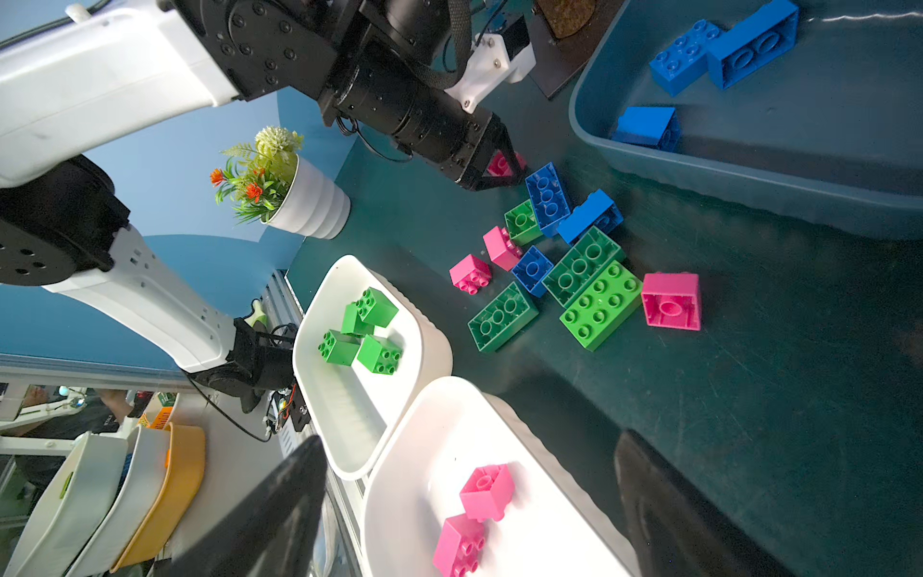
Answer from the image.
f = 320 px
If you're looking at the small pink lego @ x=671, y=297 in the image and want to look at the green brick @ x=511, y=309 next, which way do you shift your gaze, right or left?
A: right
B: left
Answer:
B: left
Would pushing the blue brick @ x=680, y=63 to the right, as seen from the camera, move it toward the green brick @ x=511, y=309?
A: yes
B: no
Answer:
B: no
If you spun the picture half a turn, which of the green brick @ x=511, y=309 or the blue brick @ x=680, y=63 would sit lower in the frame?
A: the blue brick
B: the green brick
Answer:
A: the blue brick
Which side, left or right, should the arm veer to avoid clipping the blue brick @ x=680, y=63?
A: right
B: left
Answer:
B: left
